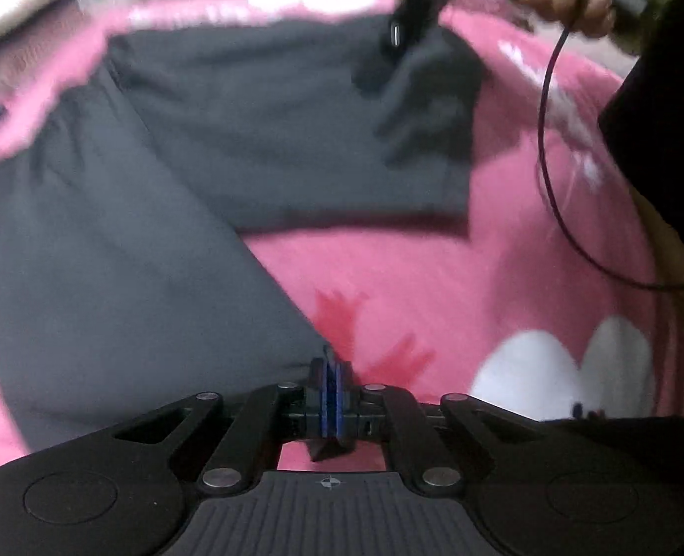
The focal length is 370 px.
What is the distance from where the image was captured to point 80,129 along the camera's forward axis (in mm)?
276

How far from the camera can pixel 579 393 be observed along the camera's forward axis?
17.4 cm

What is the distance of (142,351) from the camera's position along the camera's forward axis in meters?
0.192

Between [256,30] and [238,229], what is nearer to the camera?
[238,229]

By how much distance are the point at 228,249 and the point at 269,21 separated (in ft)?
0.857

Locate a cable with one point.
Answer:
(549, 189)

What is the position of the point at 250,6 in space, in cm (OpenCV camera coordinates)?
(-11.0, -33.8, 36.4)

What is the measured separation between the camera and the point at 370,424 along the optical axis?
96 millimetres

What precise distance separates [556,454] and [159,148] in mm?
299

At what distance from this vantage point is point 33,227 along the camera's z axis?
23.6 cm

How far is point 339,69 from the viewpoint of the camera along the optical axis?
0.273m

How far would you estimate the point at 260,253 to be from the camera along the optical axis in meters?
0.224

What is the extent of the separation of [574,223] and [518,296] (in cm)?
7.3

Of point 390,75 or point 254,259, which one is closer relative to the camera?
point 254,259

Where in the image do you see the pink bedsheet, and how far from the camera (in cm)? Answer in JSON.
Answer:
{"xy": [429, 279], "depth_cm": 20.8}

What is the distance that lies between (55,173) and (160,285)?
0.189 metres

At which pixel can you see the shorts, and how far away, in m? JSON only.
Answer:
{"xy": [132, 279], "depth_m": 0.210}

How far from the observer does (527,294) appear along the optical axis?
0.657 feet

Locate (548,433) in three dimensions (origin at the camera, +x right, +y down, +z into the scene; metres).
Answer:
(0.047, 0.034, 0.069)

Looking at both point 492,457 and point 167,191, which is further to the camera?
point 167,191
